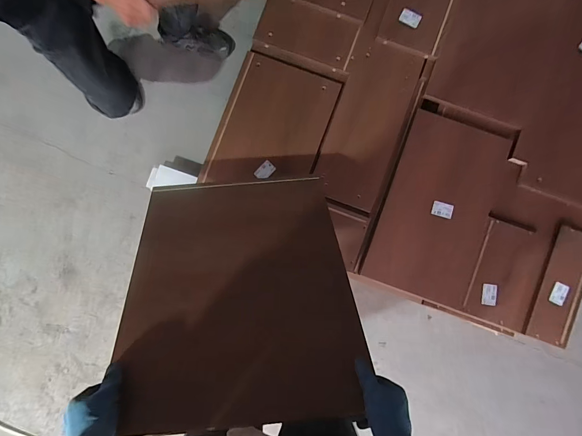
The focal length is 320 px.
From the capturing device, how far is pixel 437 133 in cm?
99.0

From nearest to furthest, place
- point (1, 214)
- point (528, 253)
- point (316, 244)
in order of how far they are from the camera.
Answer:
point (316, 244) → point (528, 253) → point (1, 214)

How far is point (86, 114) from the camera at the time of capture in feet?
4.26

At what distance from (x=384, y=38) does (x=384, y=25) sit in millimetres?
41

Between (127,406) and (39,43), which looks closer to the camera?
(127,406)

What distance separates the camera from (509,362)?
130.2 centimetres

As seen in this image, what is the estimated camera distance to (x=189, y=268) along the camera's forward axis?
66.5 centimetres

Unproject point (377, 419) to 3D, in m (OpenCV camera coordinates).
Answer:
(0.130, 0.308, 0.472)

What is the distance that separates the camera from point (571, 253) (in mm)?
985

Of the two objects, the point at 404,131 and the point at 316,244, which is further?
the point at 404,131

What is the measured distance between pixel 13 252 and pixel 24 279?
4.74 inches

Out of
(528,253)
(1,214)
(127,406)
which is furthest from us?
(1,214)

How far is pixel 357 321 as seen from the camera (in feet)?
1.91

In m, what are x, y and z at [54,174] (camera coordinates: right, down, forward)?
(-0.994, -0.183, 1.285)

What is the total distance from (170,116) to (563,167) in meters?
1.40

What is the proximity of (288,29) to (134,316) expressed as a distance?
971mm

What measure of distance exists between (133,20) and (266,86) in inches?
18.38

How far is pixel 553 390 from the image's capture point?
130.4cm

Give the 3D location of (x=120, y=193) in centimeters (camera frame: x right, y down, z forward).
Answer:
(-70.3, -9.7, 126.8)

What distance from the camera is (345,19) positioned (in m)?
1.06

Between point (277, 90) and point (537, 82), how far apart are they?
833 mm

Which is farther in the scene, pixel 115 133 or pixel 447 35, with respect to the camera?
pixel 115 133

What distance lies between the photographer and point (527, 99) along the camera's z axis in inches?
41.57
